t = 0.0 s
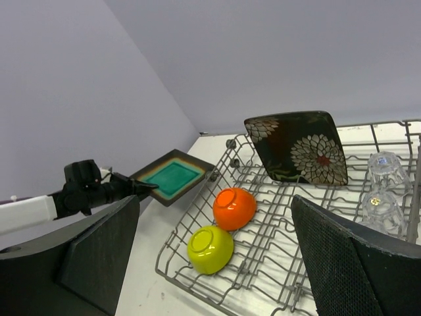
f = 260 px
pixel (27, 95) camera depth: 27.8 inches.
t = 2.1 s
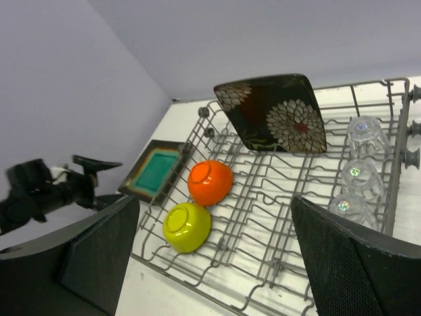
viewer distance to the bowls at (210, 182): 22.4 inches.
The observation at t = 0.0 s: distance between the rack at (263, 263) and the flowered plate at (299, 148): 9.9 inches.
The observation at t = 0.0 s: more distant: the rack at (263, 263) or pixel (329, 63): Pixel (329, 63).
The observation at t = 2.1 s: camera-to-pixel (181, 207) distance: 22.0 inches.
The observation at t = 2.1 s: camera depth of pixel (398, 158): 14.1 inches.
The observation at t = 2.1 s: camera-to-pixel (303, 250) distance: 5.1 inches.
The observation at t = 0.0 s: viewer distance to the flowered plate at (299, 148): 21.9 inches.
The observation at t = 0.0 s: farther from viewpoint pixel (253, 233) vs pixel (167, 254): Pixel (167, 254).
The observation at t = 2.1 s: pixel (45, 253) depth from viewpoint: 2.7 inches.
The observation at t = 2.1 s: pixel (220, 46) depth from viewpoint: 28.3 inches.
